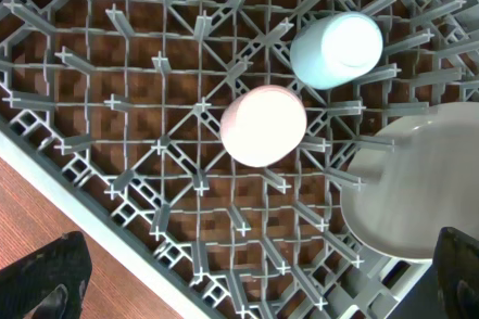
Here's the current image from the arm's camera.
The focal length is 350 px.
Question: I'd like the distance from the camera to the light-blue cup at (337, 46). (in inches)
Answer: 12.1

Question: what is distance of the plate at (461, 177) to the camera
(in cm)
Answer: 34.7

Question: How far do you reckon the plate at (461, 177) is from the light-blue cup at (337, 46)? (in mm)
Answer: 183

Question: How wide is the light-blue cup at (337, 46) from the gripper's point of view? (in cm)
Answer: 5.9

